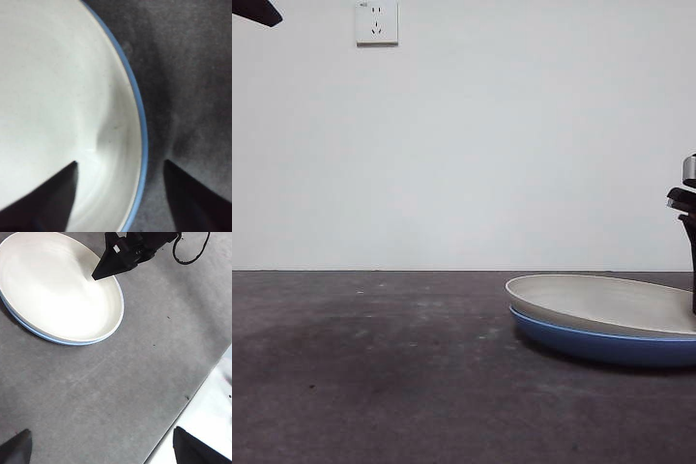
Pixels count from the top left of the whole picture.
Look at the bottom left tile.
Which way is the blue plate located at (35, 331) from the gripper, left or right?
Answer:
left
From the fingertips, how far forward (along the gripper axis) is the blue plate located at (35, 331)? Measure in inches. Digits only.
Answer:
10.7
